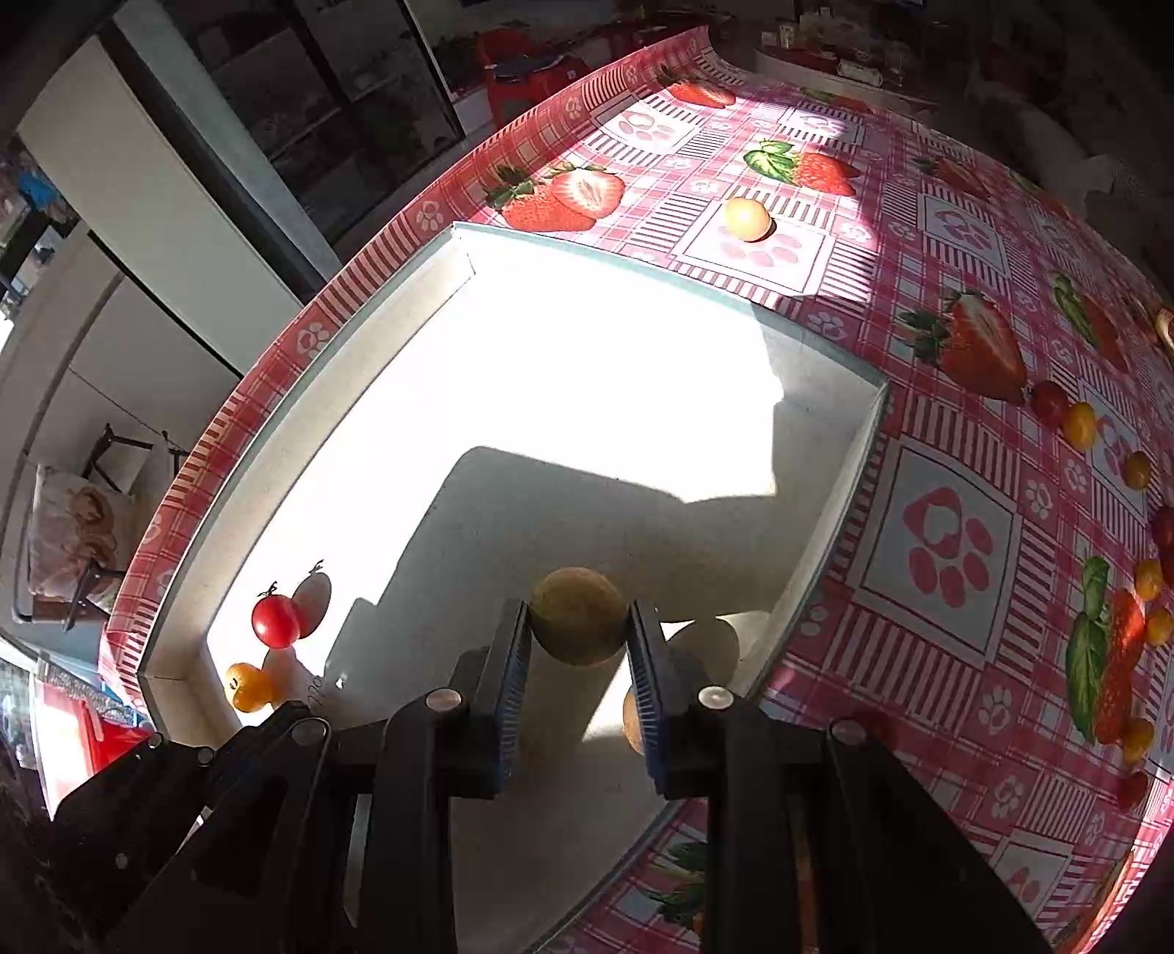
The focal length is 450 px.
Relative to the red cherry tomato at column 275, row 614, is the camera's pointing error a leftward one?
Answer:
No
Which way should the wrist shift in the image, left or right, to go from hovering above the brownish fruit at column 577, row 607 to hovering above the red cherry tomato at column 275, row 614?
Answer:
Left
